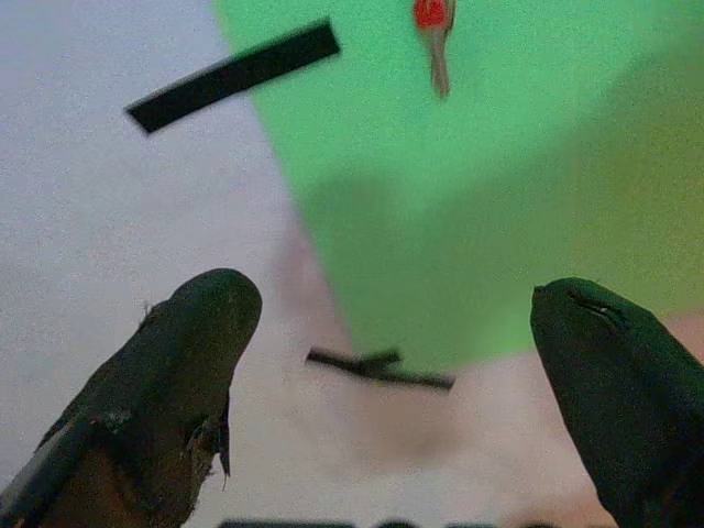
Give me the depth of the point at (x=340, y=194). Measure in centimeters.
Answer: 27.4 centimeters
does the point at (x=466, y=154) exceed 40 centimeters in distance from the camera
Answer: no
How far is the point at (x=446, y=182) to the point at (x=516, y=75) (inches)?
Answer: 2.7 inches
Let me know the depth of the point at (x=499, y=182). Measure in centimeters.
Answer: 26.8 centimeters
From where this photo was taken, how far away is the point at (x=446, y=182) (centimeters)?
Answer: 26.8 centimeters
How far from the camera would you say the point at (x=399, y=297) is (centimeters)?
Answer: 31.6 centimeters
